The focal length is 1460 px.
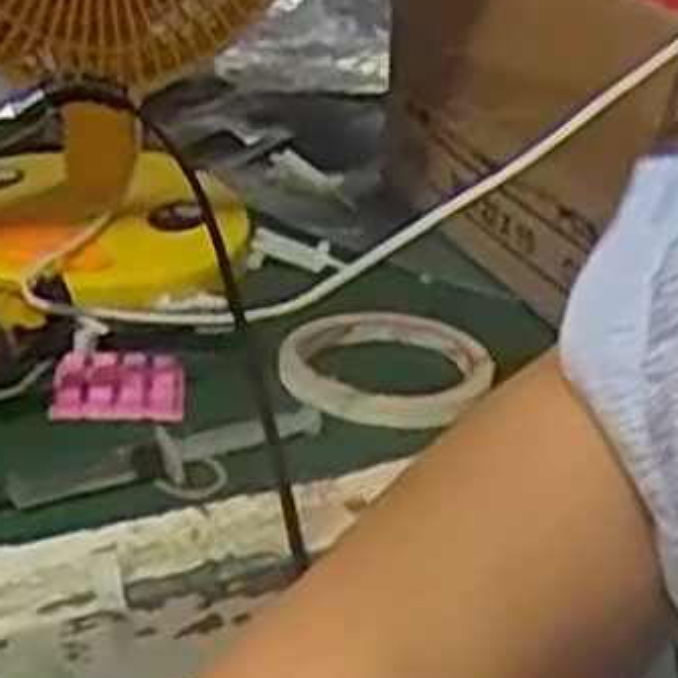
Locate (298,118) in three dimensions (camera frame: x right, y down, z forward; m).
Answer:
(-0.026, -0.142, 0.935)

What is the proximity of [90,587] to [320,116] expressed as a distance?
486 mm

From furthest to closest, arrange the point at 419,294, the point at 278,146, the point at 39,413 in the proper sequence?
the point at 278,146 > the point at 419,294 > the point at 39,413

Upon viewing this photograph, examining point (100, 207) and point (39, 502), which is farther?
point (100, 207)

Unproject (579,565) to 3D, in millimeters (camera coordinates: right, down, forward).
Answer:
(64, 60, 401)

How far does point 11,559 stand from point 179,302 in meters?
0.231

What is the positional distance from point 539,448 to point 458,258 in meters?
0.389

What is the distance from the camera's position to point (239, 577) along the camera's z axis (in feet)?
1.787

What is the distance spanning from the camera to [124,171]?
2.754 ft

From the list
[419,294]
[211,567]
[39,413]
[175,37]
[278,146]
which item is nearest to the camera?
[211,567]

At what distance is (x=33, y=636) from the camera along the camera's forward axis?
1.661 ft

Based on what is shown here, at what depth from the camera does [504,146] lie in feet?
2.557

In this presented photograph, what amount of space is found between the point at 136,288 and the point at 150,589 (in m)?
0.241

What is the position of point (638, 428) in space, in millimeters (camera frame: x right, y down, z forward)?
(77, 23, 384)

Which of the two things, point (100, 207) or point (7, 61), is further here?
point (100, 207)

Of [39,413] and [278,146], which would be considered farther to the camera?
[278,146]

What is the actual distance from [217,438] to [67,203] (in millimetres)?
246

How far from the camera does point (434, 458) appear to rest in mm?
407

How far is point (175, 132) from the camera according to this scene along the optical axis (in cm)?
91.8

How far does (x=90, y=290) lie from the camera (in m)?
0.715

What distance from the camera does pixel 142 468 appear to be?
0.605 meters

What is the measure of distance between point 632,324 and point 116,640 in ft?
0.757

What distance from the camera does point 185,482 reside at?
60.7 cm
